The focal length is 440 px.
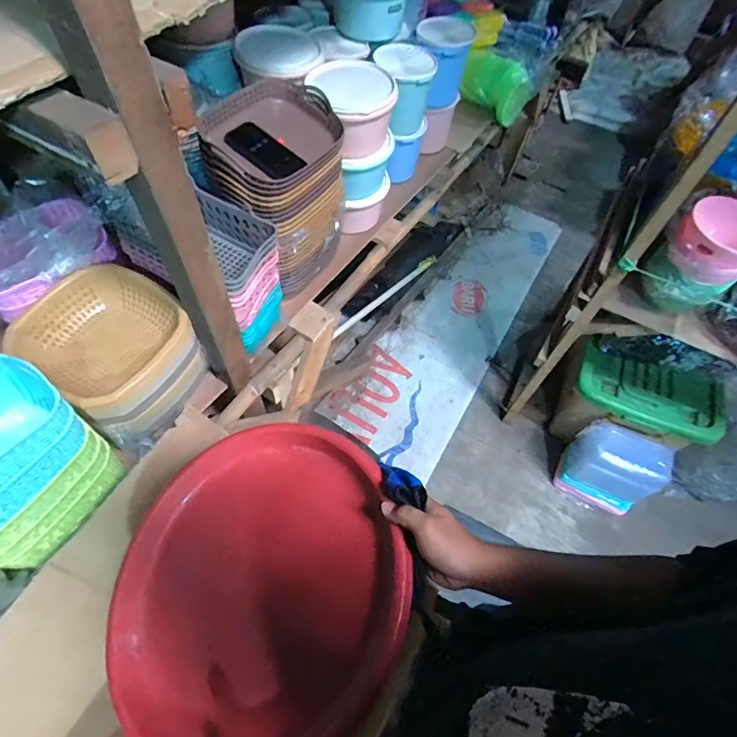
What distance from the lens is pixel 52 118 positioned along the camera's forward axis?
0.430 meters

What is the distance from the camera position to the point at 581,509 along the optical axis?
4.656ft

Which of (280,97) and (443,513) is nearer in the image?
(443,513)

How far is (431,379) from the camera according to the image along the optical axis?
5.342 ft

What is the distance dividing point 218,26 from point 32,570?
1.117 meters

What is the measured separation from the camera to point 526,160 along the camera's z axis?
2233 mm

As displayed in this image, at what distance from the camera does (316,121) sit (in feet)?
2.834

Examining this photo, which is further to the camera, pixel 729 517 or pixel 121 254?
pixel 729 517

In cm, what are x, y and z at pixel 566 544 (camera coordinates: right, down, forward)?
(61.0, 54.0, 135.6)

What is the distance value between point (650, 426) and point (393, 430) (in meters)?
0.762

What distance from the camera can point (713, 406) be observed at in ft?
4.494

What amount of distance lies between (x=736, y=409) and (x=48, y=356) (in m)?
1.755

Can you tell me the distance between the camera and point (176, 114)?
19.94 inches

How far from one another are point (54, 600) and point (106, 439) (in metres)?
0.251

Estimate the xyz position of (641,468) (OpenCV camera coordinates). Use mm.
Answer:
(757, 277, 1224)

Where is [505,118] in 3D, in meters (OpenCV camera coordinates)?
(0.442, -0.806, 1.425)

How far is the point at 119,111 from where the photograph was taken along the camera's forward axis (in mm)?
445

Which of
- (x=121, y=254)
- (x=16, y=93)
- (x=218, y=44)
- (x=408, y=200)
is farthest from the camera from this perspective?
(x=408, y=200)

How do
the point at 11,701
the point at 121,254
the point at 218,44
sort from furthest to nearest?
1. the point at 218,44
2. the point at 121,254
3. the point at 11,701

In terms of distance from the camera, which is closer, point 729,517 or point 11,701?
point 11,701

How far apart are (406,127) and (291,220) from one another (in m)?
0.470

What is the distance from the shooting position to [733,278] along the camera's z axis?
0.877m

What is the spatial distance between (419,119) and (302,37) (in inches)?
12.78
